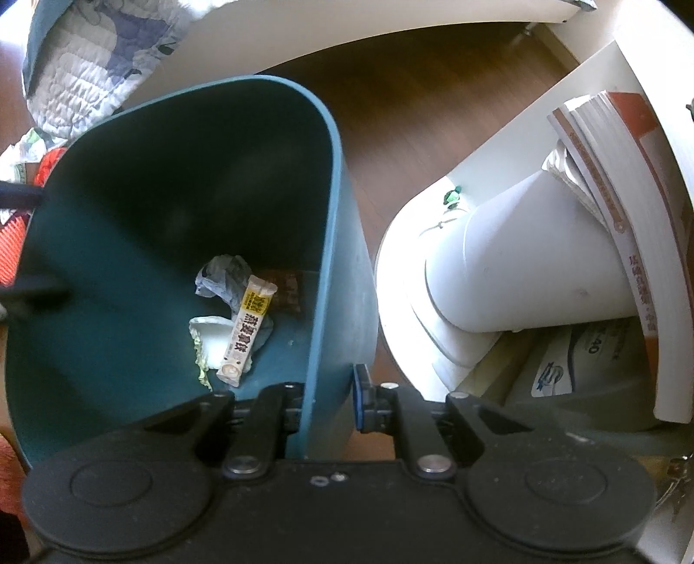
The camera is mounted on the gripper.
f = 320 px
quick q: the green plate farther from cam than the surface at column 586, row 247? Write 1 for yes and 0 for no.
I can't tell, because I don't see any green plate.

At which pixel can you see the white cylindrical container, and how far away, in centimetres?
column 521, row 260, 24.9 cm

